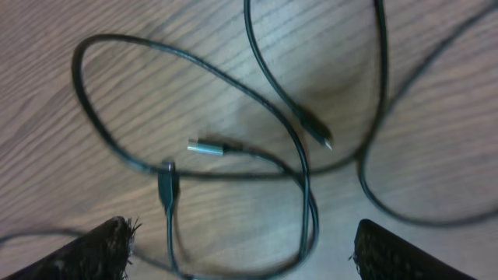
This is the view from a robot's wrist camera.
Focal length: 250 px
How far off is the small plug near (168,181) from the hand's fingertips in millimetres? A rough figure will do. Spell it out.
one hundred fifty-two millimetres
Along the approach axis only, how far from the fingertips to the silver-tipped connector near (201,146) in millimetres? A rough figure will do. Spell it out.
one hundred twenty-one millimetres
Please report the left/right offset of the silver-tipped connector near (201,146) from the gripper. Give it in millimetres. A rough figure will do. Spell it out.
thirty-nine millimetres left
